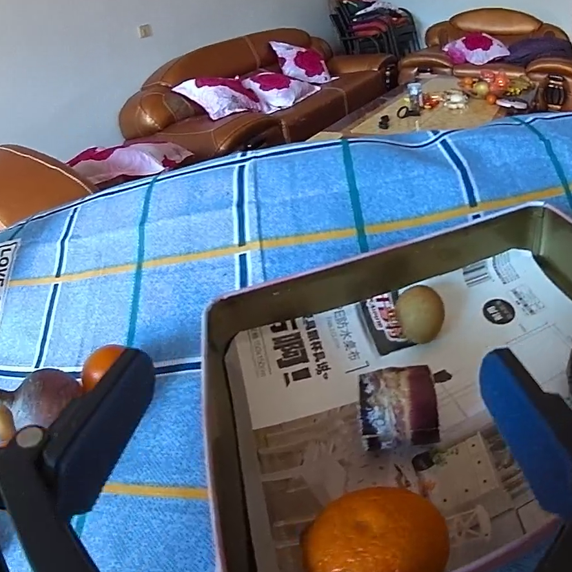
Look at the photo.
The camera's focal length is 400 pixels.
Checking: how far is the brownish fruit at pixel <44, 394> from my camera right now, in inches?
6.0
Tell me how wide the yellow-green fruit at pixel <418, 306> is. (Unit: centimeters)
2.3
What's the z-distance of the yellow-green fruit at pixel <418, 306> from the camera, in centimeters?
18.6
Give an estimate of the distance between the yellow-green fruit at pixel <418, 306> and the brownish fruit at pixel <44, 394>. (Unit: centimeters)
19.2
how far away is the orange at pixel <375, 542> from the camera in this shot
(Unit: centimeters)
8.6
